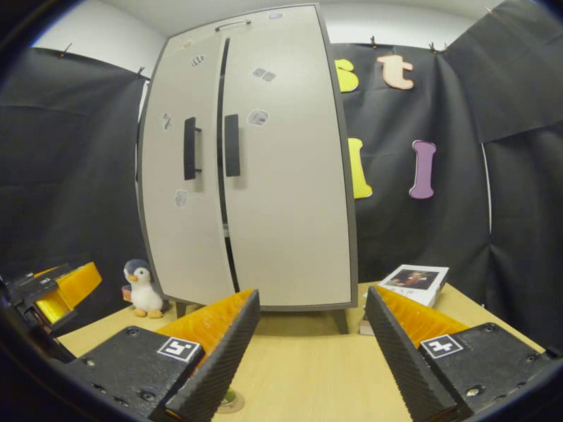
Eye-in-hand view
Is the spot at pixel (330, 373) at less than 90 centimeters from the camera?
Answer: yes
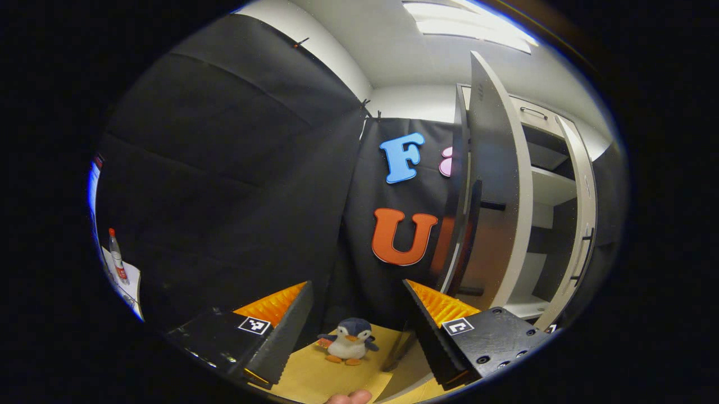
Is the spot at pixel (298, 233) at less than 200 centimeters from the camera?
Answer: yes
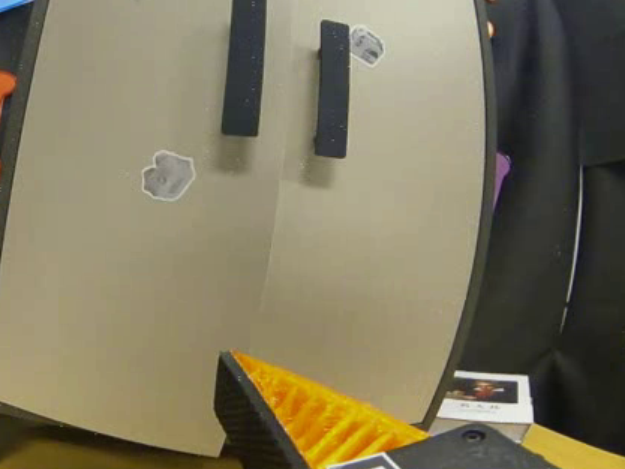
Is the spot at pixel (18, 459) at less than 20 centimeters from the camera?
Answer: no
